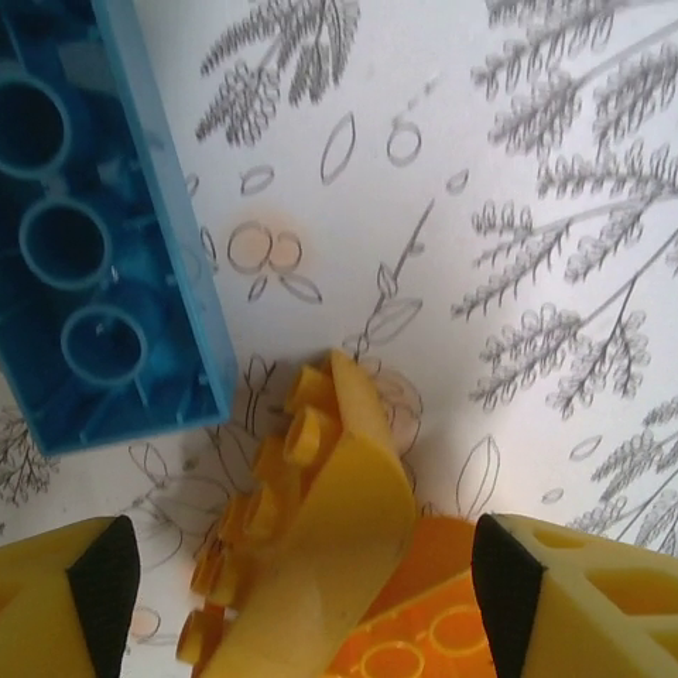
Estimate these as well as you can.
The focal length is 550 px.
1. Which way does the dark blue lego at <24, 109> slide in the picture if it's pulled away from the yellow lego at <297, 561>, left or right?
left
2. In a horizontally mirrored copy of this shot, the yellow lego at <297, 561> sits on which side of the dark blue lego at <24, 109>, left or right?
left
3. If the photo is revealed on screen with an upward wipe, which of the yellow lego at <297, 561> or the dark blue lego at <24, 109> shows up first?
the yellow lego
